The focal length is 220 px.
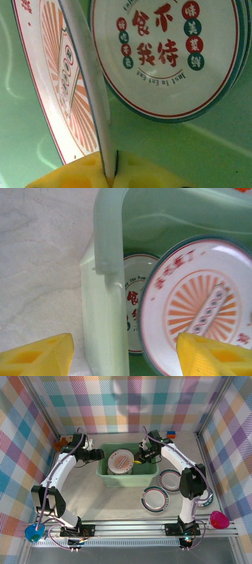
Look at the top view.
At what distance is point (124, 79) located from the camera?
10.33 inches

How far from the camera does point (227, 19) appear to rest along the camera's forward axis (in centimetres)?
16.1

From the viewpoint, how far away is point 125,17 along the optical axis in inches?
9.07

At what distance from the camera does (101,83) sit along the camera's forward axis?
73 mm

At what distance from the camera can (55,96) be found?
0.182m

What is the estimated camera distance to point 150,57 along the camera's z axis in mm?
227

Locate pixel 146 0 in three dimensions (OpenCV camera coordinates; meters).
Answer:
(0.019, -0.087, 0.204)

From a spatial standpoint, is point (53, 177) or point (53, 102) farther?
point (53, 102)

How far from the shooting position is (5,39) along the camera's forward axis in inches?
8.79

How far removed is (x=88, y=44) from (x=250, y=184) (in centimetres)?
21.3

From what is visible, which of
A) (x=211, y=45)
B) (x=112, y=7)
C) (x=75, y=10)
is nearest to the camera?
(x=75, y=10)

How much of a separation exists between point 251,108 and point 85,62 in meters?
0.193

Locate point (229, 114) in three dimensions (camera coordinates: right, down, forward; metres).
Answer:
(0.102, 0.020, 0.229)

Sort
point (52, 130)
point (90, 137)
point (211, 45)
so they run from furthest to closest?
point (52, 130), point (211, 45), point (90, 137)

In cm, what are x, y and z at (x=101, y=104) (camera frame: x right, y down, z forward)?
(-0.8, 0.3, 7.2)

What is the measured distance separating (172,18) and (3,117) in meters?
0.213

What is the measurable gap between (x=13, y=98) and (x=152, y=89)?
0.529 ft

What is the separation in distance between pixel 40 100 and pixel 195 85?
0.473 ft

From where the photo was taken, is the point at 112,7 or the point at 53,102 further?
the point at 112,7

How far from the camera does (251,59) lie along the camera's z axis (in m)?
0.197

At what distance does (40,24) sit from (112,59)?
0.411ft

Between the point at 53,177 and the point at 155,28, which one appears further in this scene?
the point at 155,28

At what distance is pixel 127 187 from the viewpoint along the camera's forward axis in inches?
2.67
